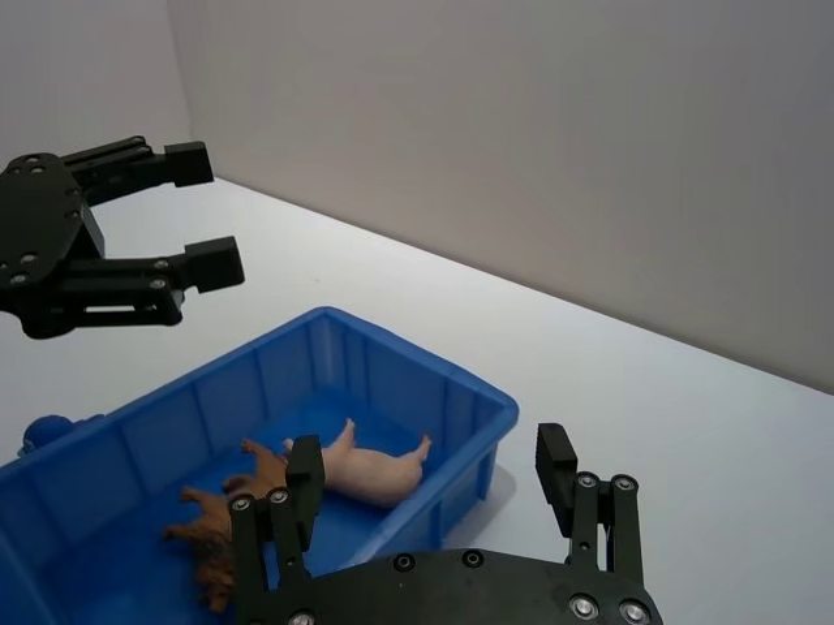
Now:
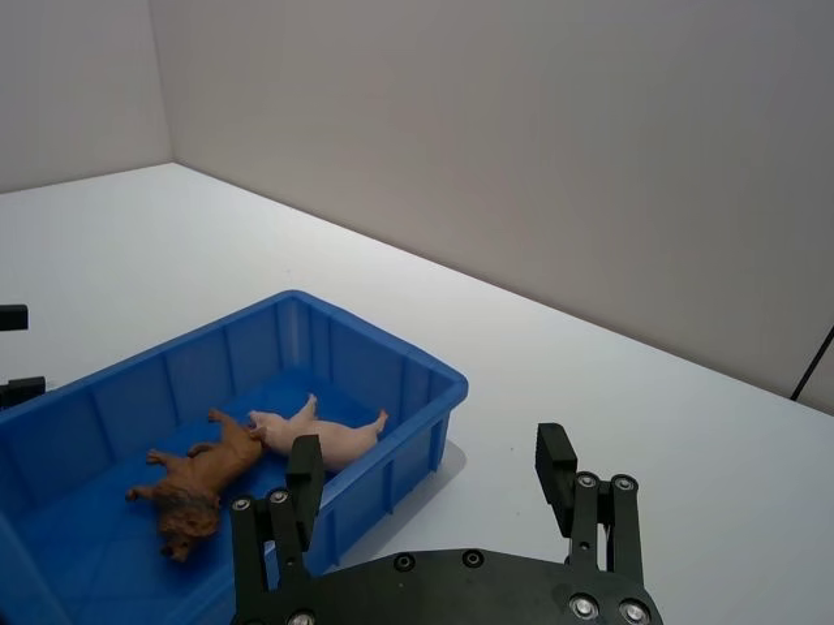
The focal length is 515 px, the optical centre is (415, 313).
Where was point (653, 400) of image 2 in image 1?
[717, 413]
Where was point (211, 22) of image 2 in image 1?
[233, 29]
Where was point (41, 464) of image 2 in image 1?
[70, 504]
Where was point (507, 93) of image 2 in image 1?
[544, 85]
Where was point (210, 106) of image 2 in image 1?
[234, 114]
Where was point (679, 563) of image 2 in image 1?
[766, 607]
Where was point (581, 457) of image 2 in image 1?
[643, 481]
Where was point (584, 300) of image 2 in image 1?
[633, 303]
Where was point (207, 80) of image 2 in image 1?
[231, 88]
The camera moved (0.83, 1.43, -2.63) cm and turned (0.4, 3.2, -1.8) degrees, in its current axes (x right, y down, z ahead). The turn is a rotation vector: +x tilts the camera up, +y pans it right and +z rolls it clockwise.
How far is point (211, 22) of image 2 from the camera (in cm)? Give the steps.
In image 1: (233, 29)
Lens distortion: small
Corrected for the turn = (233, 29) rotated by (-0.4, -3.2, 1.8) degrees = (210, 22)
Parallax in x = 210 - 211 = -1 px, too small to triangulate
Depth by eye ≈ 71.5 cm
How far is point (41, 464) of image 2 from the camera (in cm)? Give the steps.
In image 1: (70, 504)
Lens distortion: small
Corrected for the turn = (70, 504) rotated by (-0.4, -3.2, 1.8) degrees = (19, 504)
Parallax in y = 504 - 464 = 40 px
Pixels from centre = 504 - 313 = 191 px
Depth = (focal length * move down - pixels from centre * move ahead) / parallax = (515 * 1.43 - 191 * (-2.63)) / 40 = (736.45 - (-502.33)) / 40 = 1238.78 / 40 = 31.0 cm
